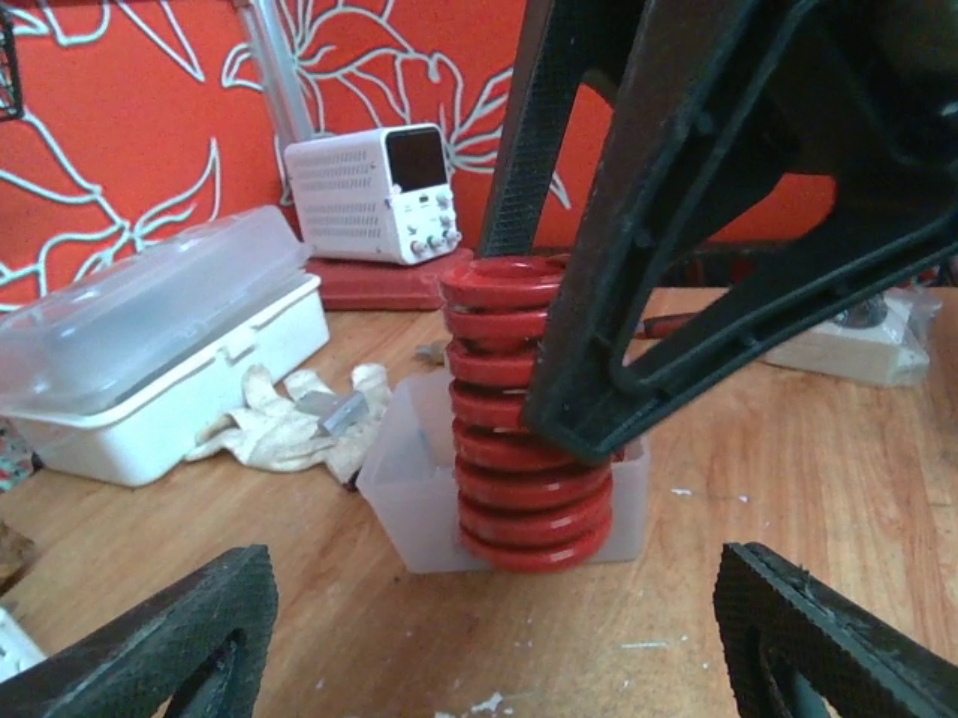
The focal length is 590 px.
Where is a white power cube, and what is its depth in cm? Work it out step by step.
Pixel: (370, 190)
Opposite edges: (360, 132), (384, 260)
Span in pixels = √((384 - 360)² + (260 - 132)²) = 130 px
Physical span ≈ 13.7 cm
Distance = focal length · physical span / span in pixels = 590 · 13.7 / 130 = 62.2 cm
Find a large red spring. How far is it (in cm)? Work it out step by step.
Pixel: (533, 507)
Opposite edges: (516, 257), (540, 572)
Span in pixels = √((540 - 516)² + (572 - 257)²) = 316 px
Physical span ≈ 5.3 cm
Distance = focal length · physical span / span in pixels = 590 · 5.3 / 316 = 9.9 cm
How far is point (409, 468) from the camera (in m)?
0.348
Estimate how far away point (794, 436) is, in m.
0.367
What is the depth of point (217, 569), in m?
0.080
